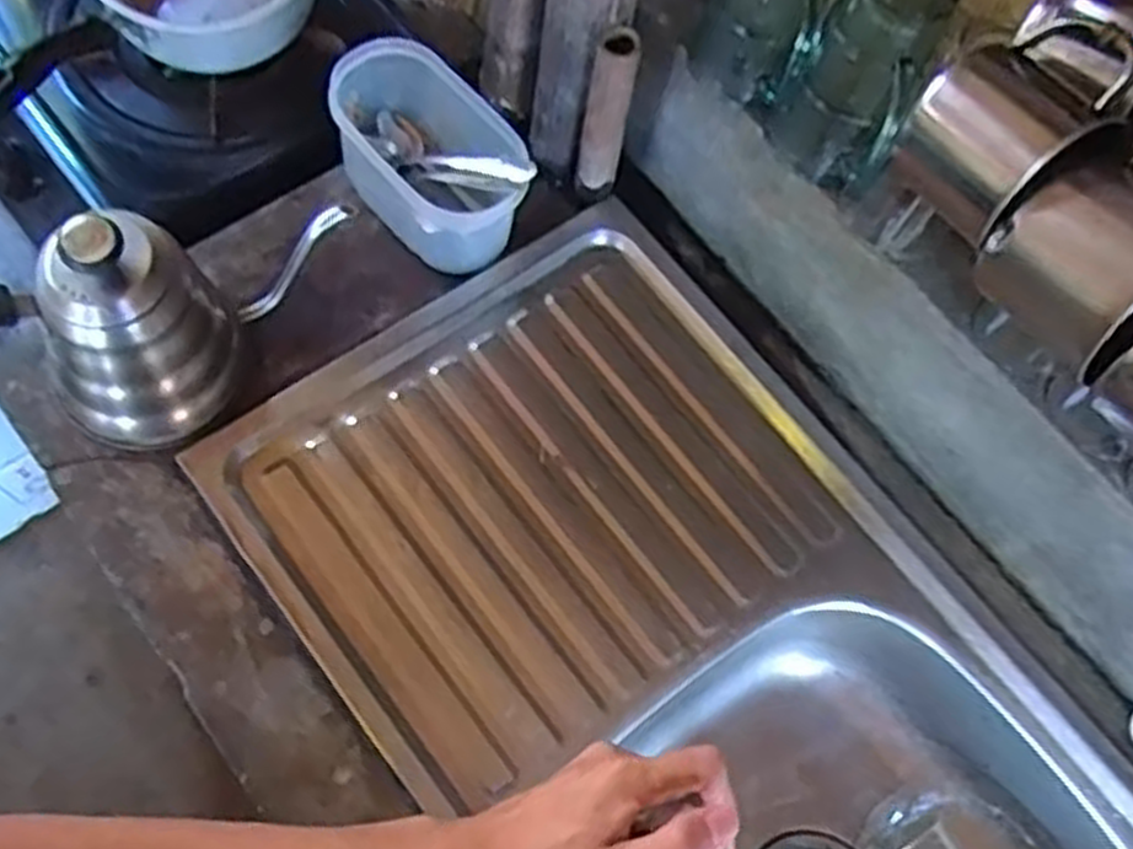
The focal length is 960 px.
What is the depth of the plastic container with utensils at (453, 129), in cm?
73.0
